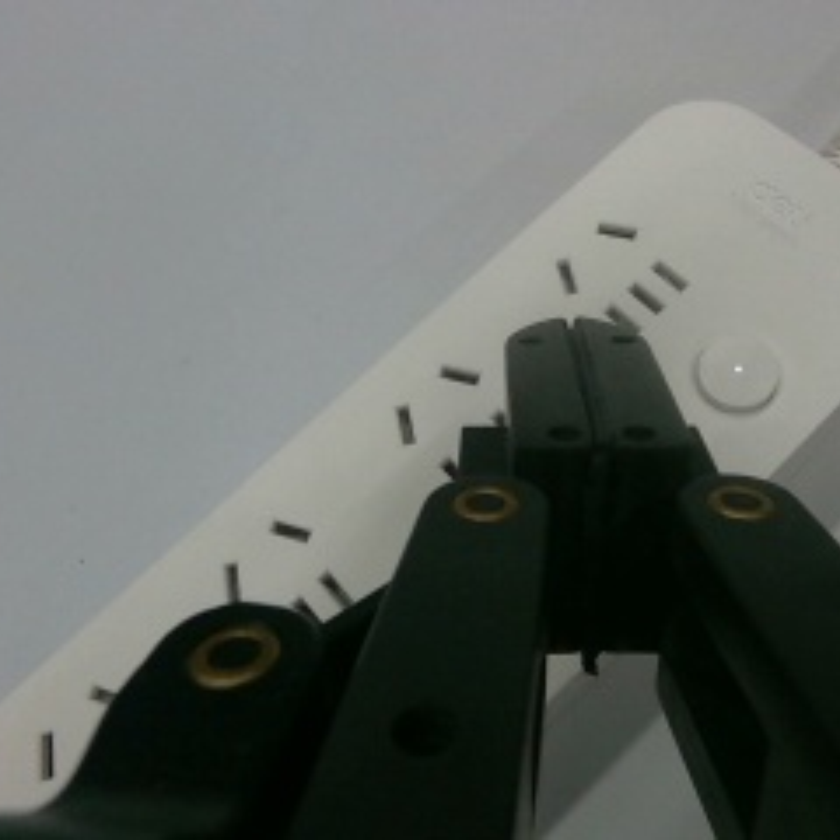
(1) Imagine wiping the image blank with a sideways stroke beginning at the left border. Does the round button at <736, 372> vanish ahead of the centre point?
Solution: no
(2) Which side should I shove the power strip at <715, 243> from, right or left, so it slides out of the frame across the more distant side edge?
Solution: right
